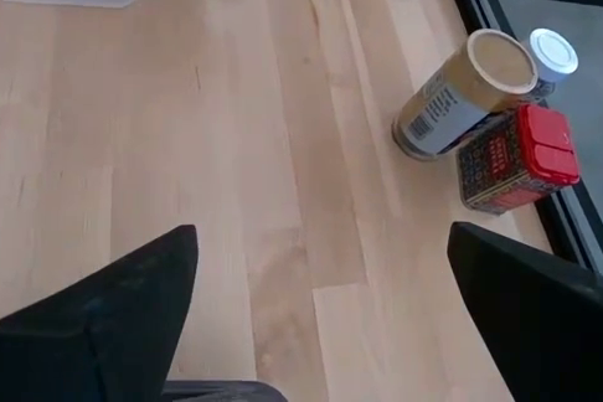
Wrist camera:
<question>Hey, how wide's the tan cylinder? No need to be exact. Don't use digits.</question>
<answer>Five centimetres.</answer>
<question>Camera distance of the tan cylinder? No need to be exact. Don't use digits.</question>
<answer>Twenty-nine centimetres.</answer>
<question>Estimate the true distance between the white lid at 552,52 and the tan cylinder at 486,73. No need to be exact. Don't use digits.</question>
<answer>Eight centimetres.</answer>
